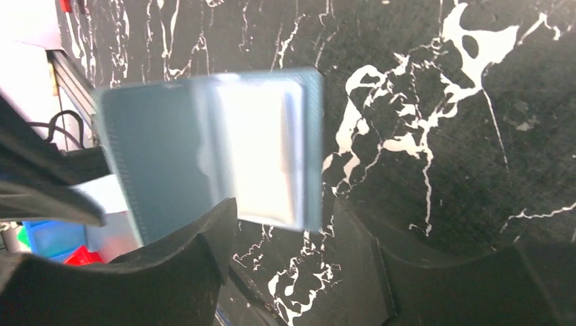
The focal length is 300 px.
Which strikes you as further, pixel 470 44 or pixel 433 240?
pixel 433 240

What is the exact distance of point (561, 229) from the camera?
11.1 centimetres

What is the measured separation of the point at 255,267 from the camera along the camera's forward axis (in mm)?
263

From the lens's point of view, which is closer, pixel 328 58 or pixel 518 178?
pixel 518 178

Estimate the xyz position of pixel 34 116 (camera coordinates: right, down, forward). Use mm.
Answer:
(-542, -106, 622)

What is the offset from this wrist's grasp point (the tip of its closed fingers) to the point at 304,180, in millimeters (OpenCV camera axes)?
(12, -10, 42)

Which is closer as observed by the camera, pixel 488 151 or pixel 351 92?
pixel 488 151

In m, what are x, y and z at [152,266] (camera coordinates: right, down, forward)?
(-0.029, 0.022, 0.063)

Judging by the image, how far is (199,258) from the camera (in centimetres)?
8.8

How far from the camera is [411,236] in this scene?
0.154m

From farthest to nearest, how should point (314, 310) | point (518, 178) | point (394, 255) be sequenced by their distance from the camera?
point (314, 310)
point (518, 178)
point (394, 255)

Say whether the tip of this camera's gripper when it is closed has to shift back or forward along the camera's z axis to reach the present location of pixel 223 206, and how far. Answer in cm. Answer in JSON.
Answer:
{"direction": "back", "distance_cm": 2.1}

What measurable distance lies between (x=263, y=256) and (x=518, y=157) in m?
0.193

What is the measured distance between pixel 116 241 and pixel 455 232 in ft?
2.065

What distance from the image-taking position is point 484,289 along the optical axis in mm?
40

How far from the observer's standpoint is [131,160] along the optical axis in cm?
15.3

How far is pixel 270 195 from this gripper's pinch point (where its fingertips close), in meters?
0.061

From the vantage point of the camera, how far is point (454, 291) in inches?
1.86

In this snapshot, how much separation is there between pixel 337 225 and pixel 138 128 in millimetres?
114

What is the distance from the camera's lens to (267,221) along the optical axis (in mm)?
224

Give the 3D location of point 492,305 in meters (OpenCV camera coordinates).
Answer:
(0.027, 0.019, 0.039)

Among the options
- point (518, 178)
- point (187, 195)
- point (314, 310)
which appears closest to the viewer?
point (518, 178)

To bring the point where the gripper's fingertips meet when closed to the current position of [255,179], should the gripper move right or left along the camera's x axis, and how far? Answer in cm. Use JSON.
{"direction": "left", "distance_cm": 2.2}

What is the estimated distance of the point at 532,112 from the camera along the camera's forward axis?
4.28 inches

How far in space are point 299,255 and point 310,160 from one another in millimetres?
77

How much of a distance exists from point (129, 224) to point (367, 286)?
1.688ft

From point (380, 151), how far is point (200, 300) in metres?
0.111
